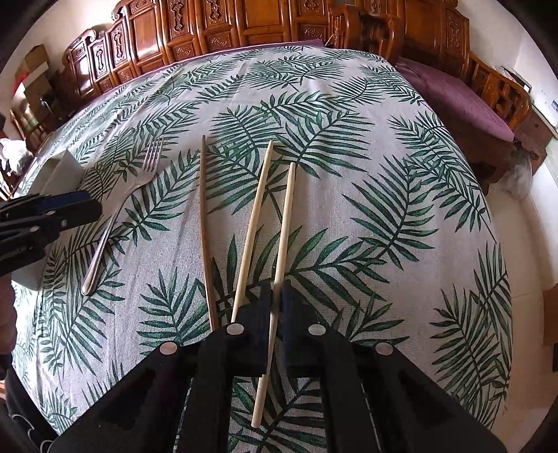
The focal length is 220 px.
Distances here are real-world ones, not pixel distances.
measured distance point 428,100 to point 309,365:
74.7 centimetres.
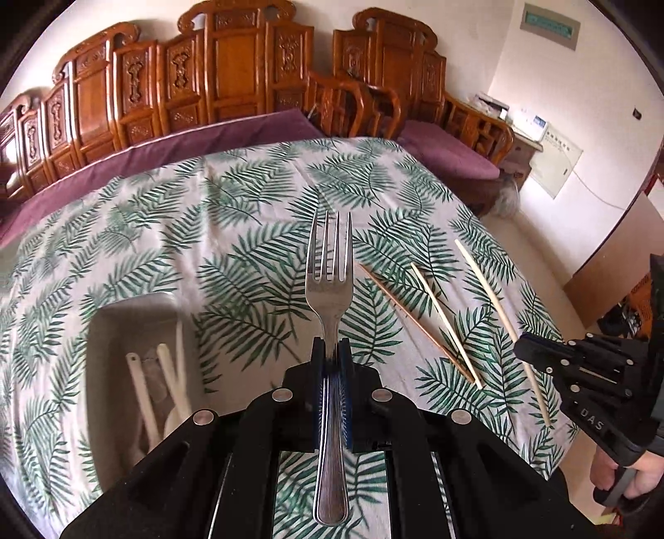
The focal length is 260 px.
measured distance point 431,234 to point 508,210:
147.6 centimetres.
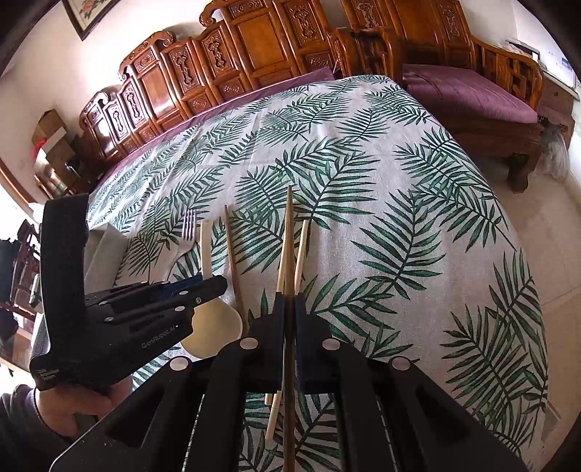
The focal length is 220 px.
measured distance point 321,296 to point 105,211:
64.5 centimetres.
